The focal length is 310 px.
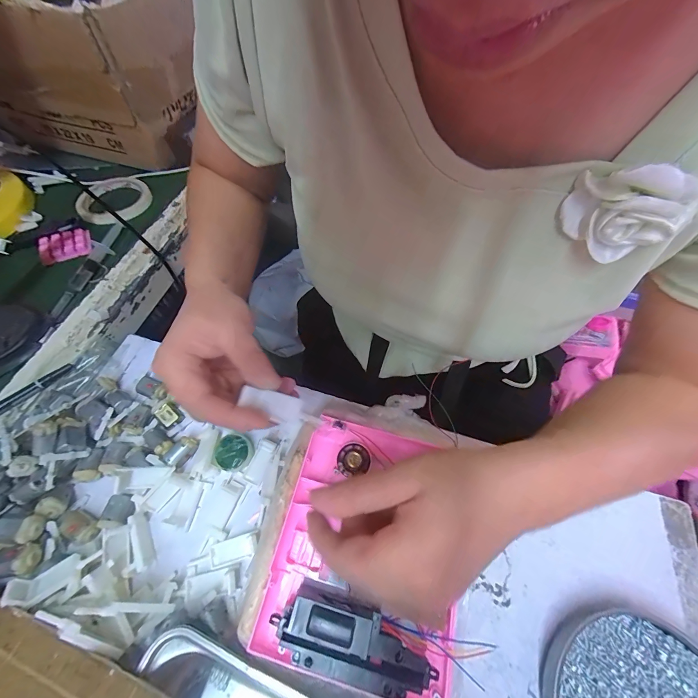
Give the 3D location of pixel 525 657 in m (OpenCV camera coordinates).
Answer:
(0.135, 0.235, 0.237)

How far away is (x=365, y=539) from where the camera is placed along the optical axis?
0.17m

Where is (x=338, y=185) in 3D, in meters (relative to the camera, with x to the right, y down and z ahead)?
(-0.007, -0.116, 0.220)

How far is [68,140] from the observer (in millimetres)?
501

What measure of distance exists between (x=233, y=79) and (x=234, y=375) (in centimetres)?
21.4

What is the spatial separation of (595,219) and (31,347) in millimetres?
502

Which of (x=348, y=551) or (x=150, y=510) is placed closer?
(x=348, y=551)

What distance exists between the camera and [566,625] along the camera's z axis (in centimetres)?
24.2

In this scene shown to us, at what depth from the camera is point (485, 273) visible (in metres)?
0.22

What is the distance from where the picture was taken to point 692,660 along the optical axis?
0.738ft

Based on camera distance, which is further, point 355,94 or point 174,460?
point 174,460

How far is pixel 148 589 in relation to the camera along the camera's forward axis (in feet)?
0.81

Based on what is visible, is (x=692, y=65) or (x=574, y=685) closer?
(x=692, y=65)

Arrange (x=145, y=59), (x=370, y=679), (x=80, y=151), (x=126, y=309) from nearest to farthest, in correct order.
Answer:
(x=370, y=679) → (x=126, y=309) → (x=145, y=59) → (x=80, y=151)

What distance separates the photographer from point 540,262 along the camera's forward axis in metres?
0.20

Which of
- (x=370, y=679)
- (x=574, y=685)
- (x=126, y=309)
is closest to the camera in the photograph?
(x=370, y=679)

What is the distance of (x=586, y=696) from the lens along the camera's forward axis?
0.22 meters

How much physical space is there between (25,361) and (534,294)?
48.7cm

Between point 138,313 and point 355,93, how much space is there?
363 mm

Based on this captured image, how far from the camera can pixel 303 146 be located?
0.735ft

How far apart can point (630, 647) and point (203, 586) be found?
0.33 metres

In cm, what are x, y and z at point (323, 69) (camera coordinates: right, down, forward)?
(-1.4, -16.1, 17.9)

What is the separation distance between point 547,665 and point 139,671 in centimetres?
28.6
